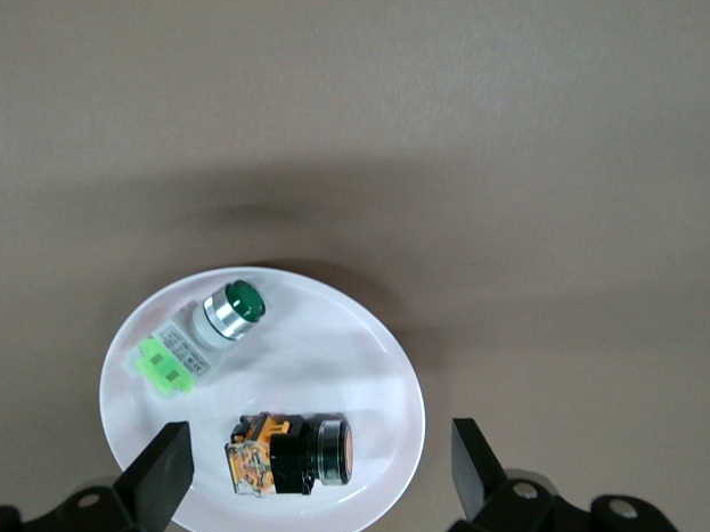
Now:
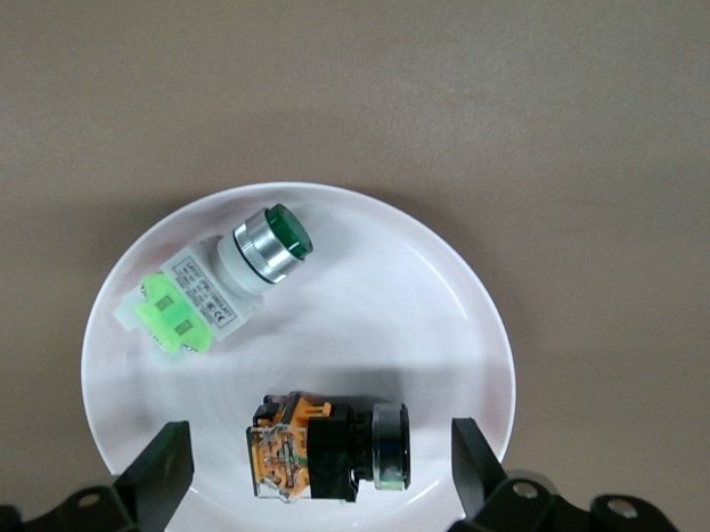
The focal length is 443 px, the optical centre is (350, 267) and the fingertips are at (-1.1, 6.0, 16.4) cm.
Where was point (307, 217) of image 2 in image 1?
[262, 283]
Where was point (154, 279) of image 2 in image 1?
[147, 343]
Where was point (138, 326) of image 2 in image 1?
[139, 374]
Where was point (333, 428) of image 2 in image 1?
[289, 442]
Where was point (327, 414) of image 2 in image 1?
[285, 431]
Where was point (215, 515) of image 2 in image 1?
[210, 506]
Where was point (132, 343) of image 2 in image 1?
[136, 385]
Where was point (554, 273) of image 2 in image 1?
[452, 316]
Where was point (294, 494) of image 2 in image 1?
[264, 491]
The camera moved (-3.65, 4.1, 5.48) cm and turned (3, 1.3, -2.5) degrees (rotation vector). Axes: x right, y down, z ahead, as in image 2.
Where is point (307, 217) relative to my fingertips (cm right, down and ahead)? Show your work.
Match in image 1: (262, 283)
Lens distortion: small
Without the rotation = (262, 283) rotated by (-3, -1.3, 2.5) degrees = (250, 302)
Shift in y = 302 - 217 = 85 px
Pixels from centre = 302 - 267 = 35 px
Depth = (focal length * move down - pixels from centre * move ahead) / shift = (443 * 4.1 - 35 * 5.48) / 85 = (1816.3 - 191.8) / 85 = 1624.5 / 85 = 19.1 cm
Right of the camera = (x - centre x) * depth / focal length = (307 - 350) * 19.1 / 443 = -1.9 cm
Down from the camera = (y - centre y) * depth / focal length = (217 - 267) * 19.1 / 443 = -2.2 cm
From the fingertips = (right, down, depth) - fingertips = (-1.9, -2.2, 19.1) - (-1.1, 6.0, 16.4) = (-0.8, -8.2, 2.7) cm
Between the fingers? no
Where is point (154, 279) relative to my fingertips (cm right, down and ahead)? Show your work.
Match in image 1: (147, 343)
Lens distortion: small
Without the rotation = (147, 343) rotated by (-3, -1.3, 2.5) degrees = (129, 359)
Shift in y = 359 - 279 = 80 px
Pixels from centre = 359 - 267 = 92 px
Depth = (focal length * move down - pixels from centre * move ahead) / shift = (443 * 4.1 - 92 * 5.48) / 80 = (1816.3 - 504.16) / 80 = 1312.14 / 80 = 16.4 cm
Right of the camera = (x - centre x) * depth / focal length = (154 - 350) * 16.4 / 443 = -7.3 cm
Down from the camera = (y - centre y) * depth / focal length = (279 - 267) * 16.4 / 443 = 0.4 cm
From the fingertips = (right, down, depth) - fingertips = (-7.3, 0.4, 16.4) - (-1.1, 6.0, 16.4) = (-6.2, -5.6, 0.0) cm
Between the fingers? no
